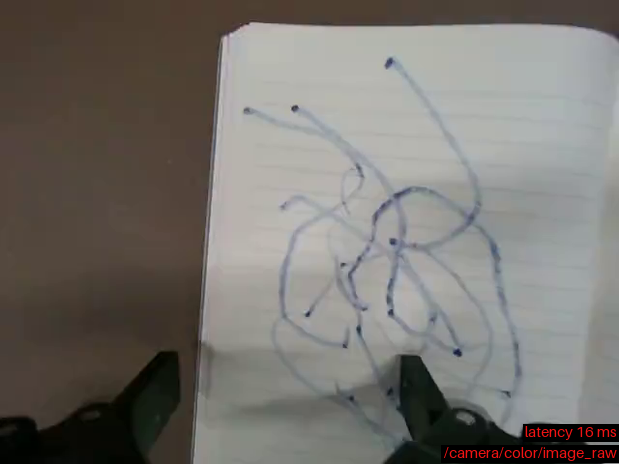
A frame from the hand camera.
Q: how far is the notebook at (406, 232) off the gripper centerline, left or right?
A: 1.7 inches right
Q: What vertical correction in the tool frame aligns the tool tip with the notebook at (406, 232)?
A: 2.1 inches up
